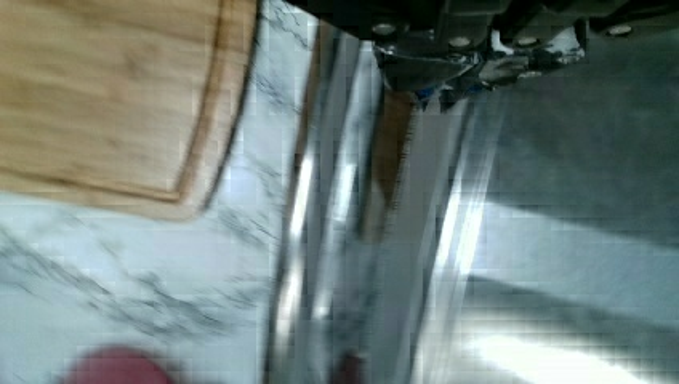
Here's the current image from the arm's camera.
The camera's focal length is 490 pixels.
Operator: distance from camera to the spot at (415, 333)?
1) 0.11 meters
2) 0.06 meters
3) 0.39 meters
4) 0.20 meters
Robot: 4) 0.20 meters
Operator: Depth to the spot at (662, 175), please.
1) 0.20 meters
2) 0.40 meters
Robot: 1) 0.20 meters
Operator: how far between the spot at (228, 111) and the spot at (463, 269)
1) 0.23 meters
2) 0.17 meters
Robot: 1) 0.23 meters
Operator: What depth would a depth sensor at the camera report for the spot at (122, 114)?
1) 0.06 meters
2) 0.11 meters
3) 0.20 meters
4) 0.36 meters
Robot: 4) 0.36 meters
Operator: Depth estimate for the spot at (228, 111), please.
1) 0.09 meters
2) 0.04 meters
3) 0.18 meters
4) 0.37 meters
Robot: 4) 0.37 meters
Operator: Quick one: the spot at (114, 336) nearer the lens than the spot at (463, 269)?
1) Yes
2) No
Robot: 2) No
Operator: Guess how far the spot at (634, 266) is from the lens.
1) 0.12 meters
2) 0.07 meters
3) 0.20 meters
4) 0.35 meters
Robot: 3) 0.20 meters
